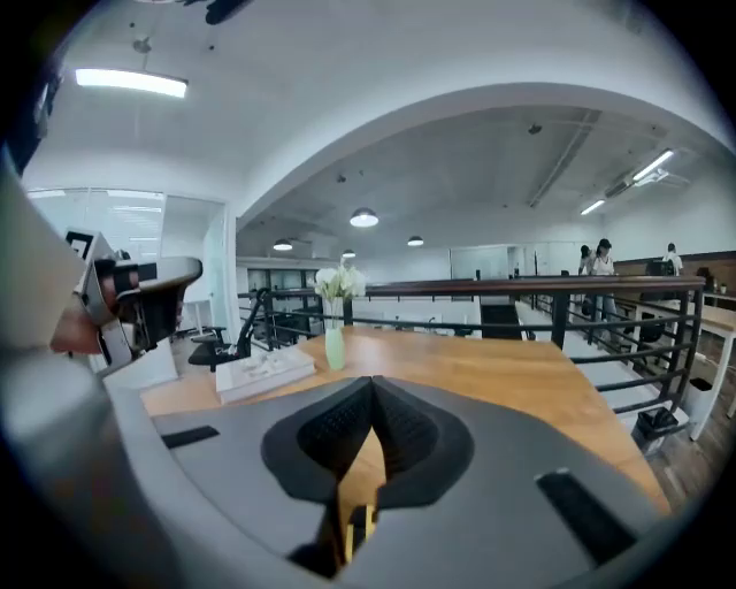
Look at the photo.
What's the distance from my viewpoint to the spot at (257, 275)? Give it in meters.

Approx. 5.36 metres

Is the camera more than 0.4 metres away from the spot at (531, 285)?

Yes

Determine the distance from the spot at (484, 146) to the spot at (257, 275). Give it in meters.

Approx. 7.16 metres

I'm wondering how far the spot at (488, 224) is from the spot at (212, 250). Give it in meters.

Approx. 7.43 metres

What's the depth to the spot at (245, 220)? Give it in meters.

Approx. 2.26 metres

Report the depth difference of the spot at (484, 146) with respect to the spot at (276, 374). Give it in meters.

Approx. 2.00 metres

